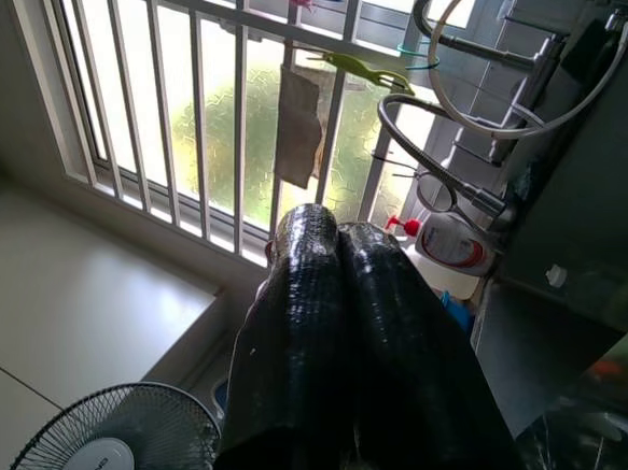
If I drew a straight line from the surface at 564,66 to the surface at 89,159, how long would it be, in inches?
about 52.3 in
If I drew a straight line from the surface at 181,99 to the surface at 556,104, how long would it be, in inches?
about 32.6 in
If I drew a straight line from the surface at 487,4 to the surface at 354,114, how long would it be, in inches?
about 11.5 in
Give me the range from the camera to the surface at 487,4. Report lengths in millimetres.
about 629 mm
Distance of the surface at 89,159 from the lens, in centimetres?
about 137.9 cm
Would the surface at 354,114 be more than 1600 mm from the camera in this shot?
no
